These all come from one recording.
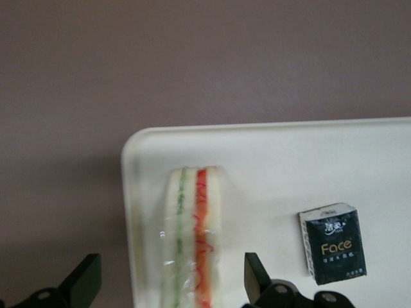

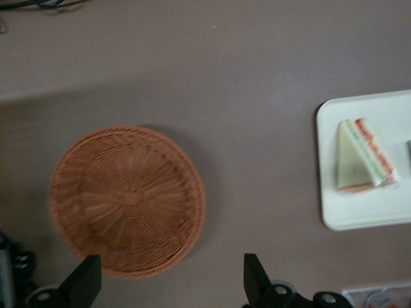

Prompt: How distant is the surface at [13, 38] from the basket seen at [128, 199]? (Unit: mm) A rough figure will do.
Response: 385

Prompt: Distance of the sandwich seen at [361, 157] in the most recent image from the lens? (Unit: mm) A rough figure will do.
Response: 470

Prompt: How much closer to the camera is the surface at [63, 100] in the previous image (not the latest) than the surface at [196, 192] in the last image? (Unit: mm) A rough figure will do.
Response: 202

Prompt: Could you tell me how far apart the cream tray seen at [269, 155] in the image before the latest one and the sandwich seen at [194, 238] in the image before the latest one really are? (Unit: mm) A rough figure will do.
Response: 123

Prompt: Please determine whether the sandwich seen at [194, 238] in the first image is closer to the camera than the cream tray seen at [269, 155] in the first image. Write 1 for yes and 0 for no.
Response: 1

